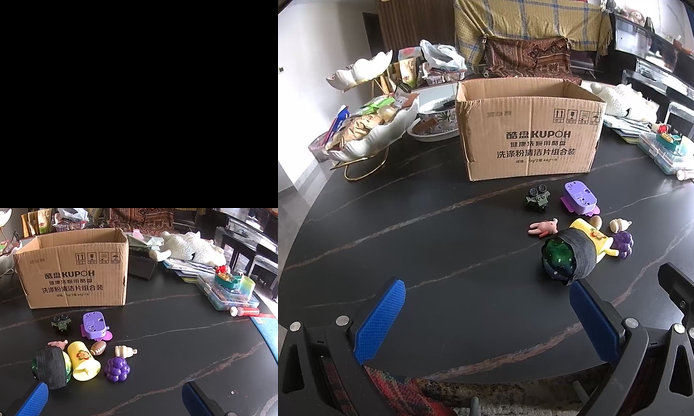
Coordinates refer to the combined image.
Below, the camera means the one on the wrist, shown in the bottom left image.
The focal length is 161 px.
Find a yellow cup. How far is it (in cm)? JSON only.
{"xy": [84, 363], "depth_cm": 21.8}
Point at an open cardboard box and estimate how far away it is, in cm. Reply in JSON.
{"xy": [75, 268], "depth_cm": 28.8}
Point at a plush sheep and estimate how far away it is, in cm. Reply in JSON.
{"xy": [192, 247], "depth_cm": 46.5}
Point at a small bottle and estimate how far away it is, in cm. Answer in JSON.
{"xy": [245, 311], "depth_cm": 34.4}
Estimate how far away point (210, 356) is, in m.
0.270
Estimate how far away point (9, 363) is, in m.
0.258
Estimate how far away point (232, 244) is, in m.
1.334
